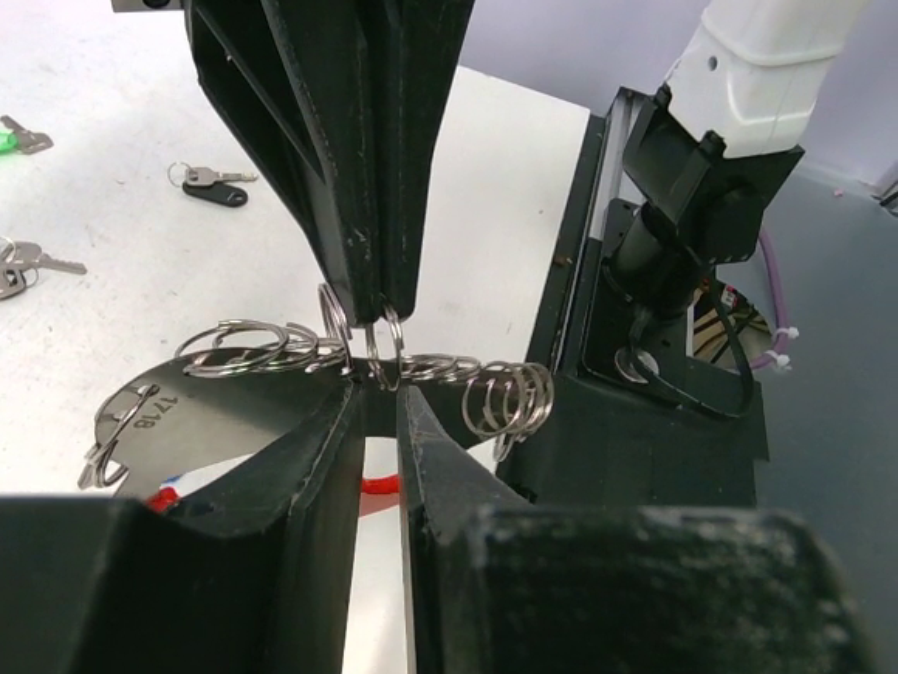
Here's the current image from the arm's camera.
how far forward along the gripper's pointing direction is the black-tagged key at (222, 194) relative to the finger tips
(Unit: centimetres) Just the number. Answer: 27.1
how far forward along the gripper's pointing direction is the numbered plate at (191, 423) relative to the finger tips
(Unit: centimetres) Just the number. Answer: 0.5
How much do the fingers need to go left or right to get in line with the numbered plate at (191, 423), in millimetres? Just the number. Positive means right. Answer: -54
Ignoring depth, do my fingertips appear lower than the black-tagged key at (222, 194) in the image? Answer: yes
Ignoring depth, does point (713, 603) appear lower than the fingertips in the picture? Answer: yes
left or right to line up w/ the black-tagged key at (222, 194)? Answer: left
